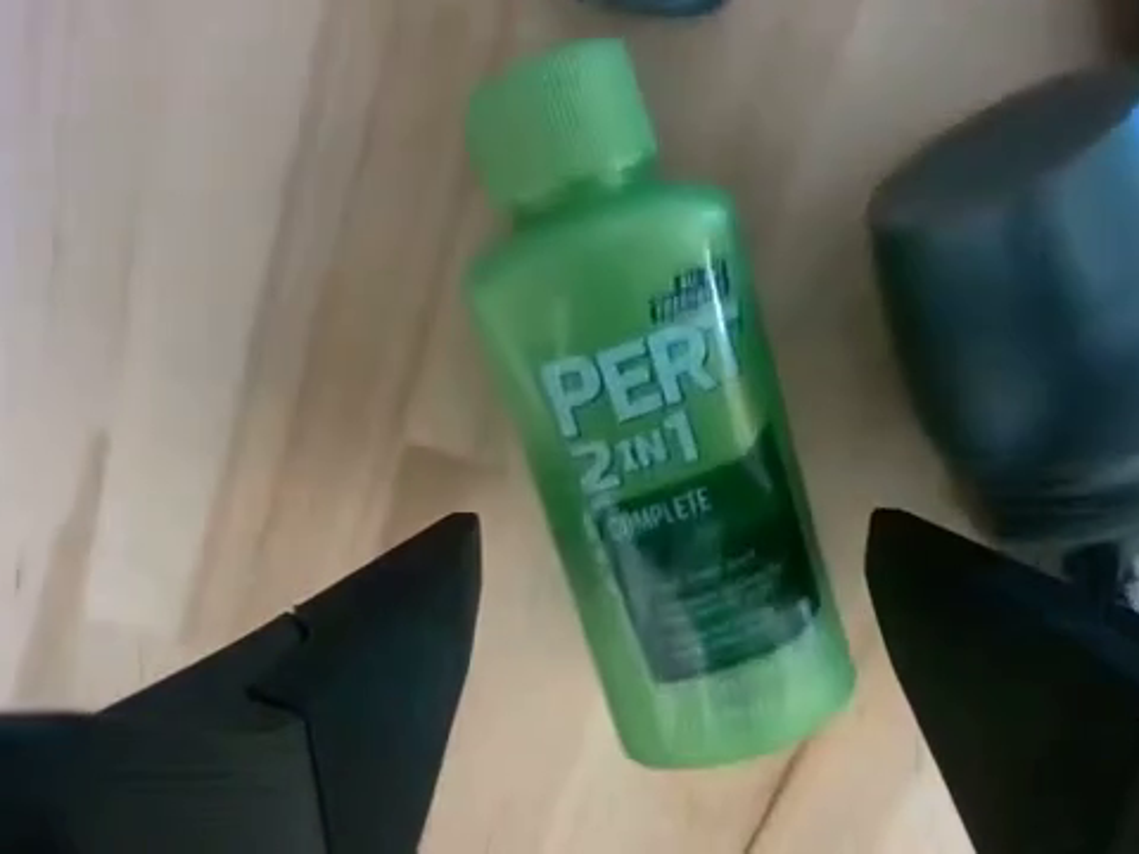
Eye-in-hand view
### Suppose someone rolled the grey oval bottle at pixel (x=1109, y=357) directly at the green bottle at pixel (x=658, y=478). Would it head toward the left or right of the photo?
Left

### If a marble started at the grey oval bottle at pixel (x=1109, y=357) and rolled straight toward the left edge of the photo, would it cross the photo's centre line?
Yes

